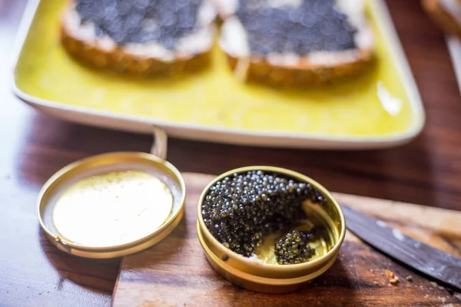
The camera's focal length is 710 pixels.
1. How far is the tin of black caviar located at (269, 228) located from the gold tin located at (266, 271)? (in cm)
About 3.3 cm.
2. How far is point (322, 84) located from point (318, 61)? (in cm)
About 1.5 cm.
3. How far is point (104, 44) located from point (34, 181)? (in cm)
About 10.2 cm.
